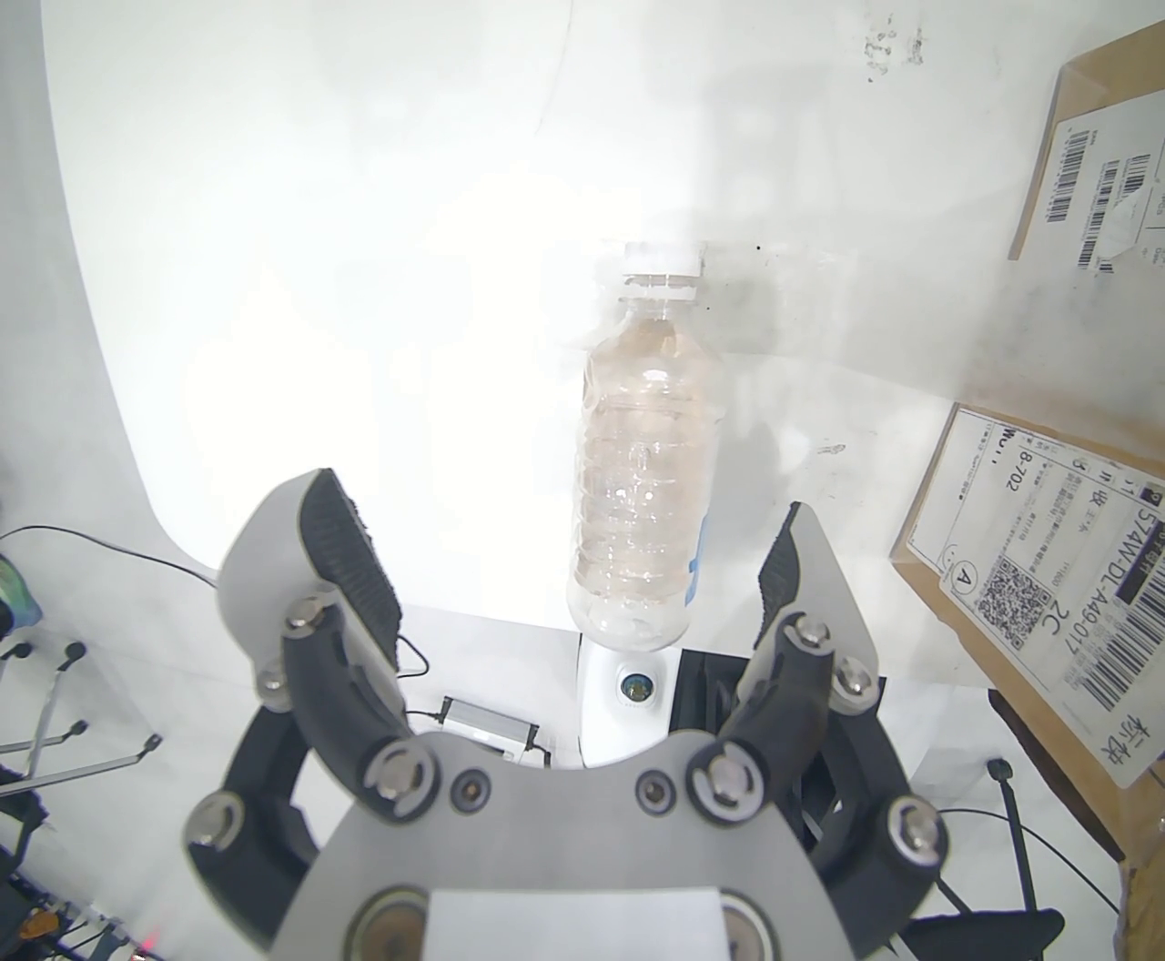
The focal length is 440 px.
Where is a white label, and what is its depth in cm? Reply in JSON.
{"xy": [1017, 499], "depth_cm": 16.9}
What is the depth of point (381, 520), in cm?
27.5
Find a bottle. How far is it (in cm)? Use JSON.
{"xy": [653, 385], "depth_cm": 17.1}
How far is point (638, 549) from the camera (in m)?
0.191
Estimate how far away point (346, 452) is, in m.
0.258
